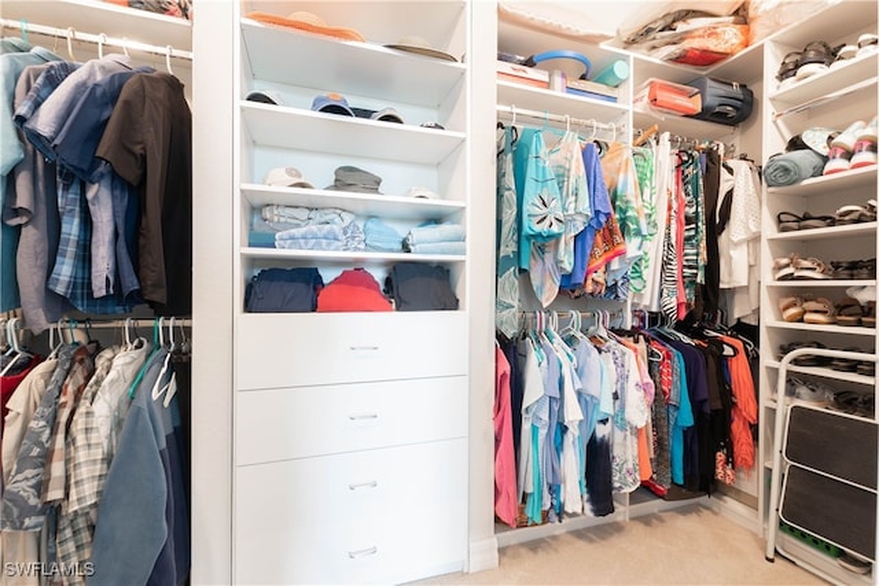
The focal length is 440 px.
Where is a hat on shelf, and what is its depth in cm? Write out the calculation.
Position in the image: (306, 25)
Edge pixels: (247, 13), (364, 39)
Size in the image = sqrt((364 - 247)^2 + (39 - 13)^2) = 120 px
Actual size ≈ 33.6 cm
Distance from the camera = focal length * actual size / size in the image = 440 * 33.6 / 120 = 123.2 cm
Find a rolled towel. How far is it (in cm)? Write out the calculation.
Position in the image: (793, 168)
Edge pixels: (764, 174), (826, 159)
Size in the image = sqrt((826 - 764)^2 + (174 - 159)^2) = 64 px
Actual size ≈ 21.3 cm
Distance from the camera = focal length * actual size / size in the image = 440 * 21.3 / 64 = 146.4 cm
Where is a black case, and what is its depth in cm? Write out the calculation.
Position in the image: (723, 100)
Edge pixels: (687, 84), (750, 110)
Size in the image = sqrt((750 - 687)^2 + (110 - 84)^2) = 68 px
Actual size ≈ 27.0 cm
Distance from the camera = focal length * actual size / size in the image = 440 * 27.0 / 68 = 174.7 cm
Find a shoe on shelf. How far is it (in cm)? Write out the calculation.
Position in the image: (864, 147)
Edge pixels: (857, 168), (874, 117)
Size in the image = sqrt((874 - 857)^2 + (168 - 117)^2) = 54 px
Actual size ≈ 16.3 cm
Distance from the camera = focal length * actual size / size in the image = 440 * 16.3 / 54 = 132.8 cm
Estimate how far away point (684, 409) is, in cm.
156.1
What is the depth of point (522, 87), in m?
1.527
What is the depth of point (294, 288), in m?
1.301
